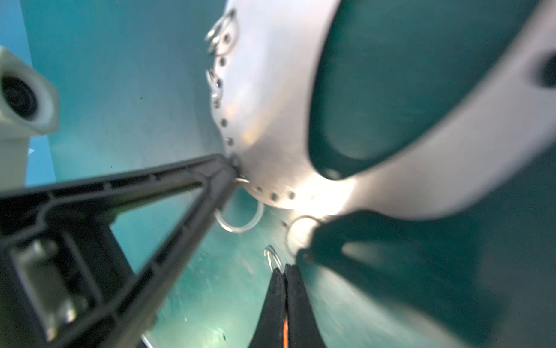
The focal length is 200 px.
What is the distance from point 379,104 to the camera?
74 millimetres

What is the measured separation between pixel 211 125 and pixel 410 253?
121 millimetres

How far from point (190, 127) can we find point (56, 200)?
86 millimetres

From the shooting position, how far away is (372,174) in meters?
0.081

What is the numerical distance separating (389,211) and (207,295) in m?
0.162

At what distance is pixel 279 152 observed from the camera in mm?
100

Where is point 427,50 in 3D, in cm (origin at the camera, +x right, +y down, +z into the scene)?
(5.0, -3.8, 6.3)

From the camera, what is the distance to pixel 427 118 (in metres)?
0.067

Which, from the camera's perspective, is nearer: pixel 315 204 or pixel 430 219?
pixel 430 219

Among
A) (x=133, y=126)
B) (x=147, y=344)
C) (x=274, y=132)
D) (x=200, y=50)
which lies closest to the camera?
(x=274, y=132)

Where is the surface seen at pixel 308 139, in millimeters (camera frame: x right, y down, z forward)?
(15, -15, 94)

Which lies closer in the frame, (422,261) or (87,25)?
(422,261)

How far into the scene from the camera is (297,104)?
89 mm

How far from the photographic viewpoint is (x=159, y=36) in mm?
140

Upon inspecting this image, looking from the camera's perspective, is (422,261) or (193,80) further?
(193,80)

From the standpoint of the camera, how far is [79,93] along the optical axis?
0.823 ft

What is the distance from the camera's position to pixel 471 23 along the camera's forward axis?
0.056m

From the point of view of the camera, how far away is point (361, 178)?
84mm

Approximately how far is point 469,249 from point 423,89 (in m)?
0.054

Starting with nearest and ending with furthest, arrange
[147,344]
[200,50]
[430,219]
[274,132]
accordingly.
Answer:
1. [430,219]
2. [274,132]
3. [200,50]
4. [147,344]

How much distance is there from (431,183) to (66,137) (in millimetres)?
463

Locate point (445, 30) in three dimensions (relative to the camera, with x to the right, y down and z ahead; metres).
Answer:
(0.053, -0.042, 0.059)

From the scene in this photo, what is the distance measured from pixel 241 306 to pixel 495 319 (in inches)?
5.36
